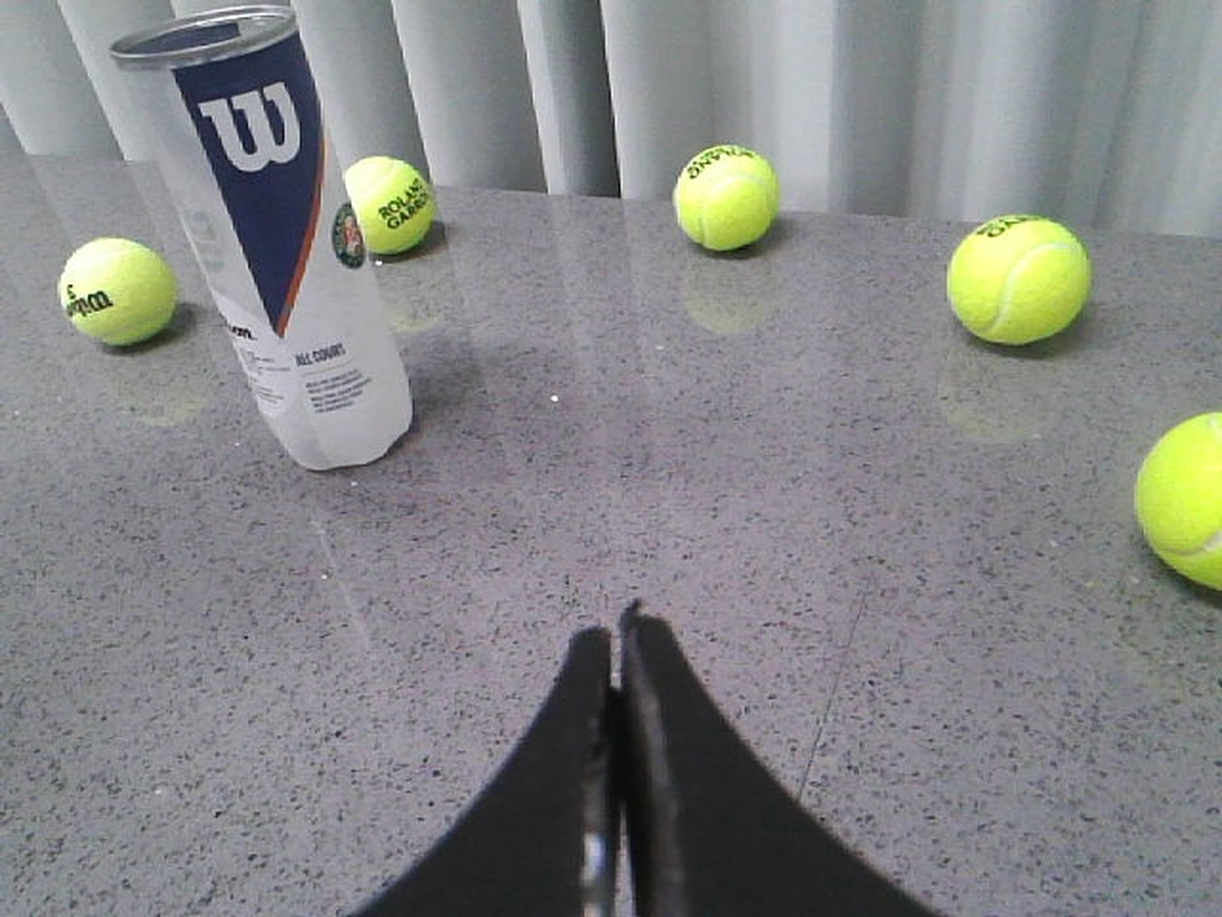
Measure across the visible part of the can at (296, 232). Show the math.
True size ≈ 6.6 cm
Endpoints: (201, 264), (352, 214)
Size in pixels = √((352 - 201)² + (264 - 214)²) = 159 px
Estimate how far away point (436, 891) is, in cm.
6.4
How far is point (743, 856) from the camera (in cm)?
6.7
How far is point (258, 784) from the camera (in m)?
0.34
